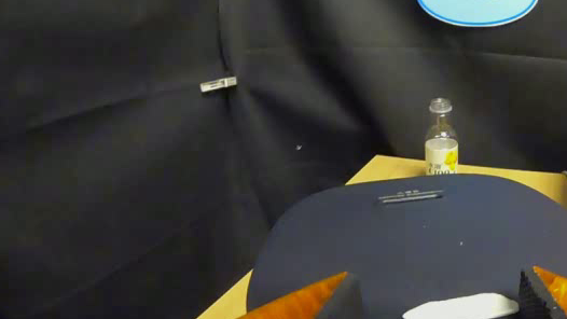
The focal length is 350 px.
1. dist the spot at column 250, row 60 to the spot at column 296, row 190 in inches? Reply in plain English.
Roughly 16.6 inches.
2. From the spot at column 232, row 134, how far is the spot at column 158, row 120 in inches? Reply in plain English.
I get 10.1 inches.
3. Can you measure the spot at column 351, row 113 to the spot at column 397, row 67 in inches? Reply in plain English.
Estimated: 7.0 inches.
